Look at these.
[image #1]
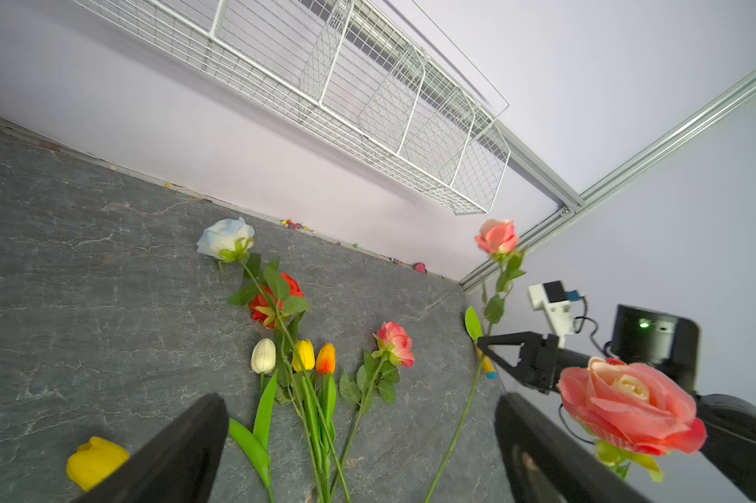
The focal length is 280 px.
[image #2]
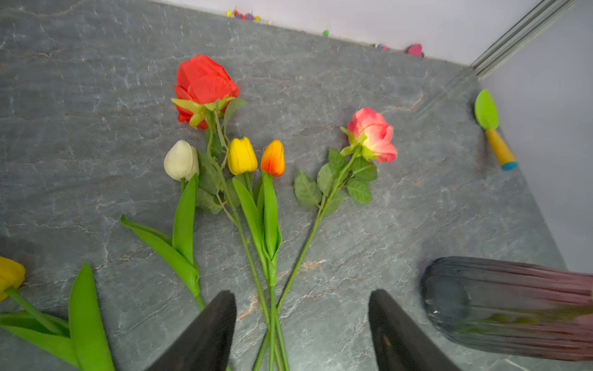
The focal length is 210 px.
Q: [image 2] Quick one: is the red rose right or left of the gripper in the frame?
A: left
